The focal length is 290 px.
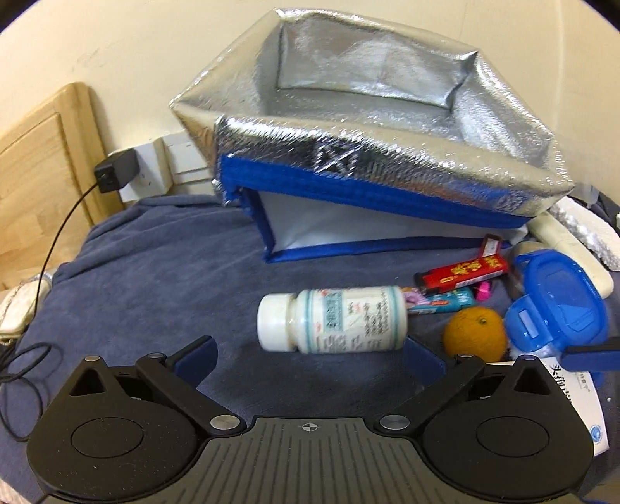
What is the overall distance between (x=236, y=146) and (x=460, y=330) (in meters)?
0.154

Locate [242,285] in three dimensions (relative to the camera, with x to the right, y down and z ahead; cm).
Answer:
(-5.3, 1.4, 22.0)

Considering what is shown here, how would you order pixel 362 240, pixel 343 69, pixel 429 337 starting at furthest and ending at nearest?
pixel 343 69, pixel 362 240, pixel 429 337

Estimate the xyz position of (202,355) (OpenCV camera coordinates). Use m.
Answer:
(-0.045, 0.037, 0.111)

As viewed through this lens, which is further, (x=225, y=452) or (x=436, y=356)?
(x=436, y=356)

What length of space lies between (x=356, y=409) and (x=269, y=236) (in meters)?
0.139

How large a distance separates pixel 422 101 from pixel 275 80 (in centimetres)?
19.7

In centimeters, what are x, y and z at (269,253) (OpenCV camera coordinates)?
(-3.4, -1.1, 23.5)

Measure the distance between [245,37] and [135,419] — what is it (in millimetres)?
286

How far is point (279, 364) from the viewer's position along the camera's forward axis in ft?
0.536

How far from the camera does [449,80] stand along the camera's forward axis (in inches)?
11.33

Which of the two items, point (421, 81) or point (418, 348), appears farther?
point (421, 81)

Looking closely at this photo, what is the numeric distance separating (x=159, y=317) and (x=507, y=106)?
0.400 meters

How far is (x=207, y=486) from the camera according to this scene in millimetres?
40

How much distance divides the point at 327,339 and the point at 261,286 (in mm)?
89

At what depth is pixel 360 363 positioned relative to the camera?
6.27 inches

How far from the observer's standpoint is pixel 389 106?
0.334 metres

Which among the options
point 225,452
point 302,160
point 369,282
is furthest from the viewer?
point 369,282

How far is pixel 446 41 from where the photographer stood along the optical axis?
0.242 metres

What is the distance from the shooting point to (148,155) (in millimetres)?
339

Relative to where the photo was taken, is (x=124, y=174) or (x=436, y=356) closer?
(x=436, y=356)

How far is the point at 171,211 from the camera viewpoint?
1.040 feet

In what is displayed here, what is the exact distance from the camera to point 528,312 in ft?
0.433
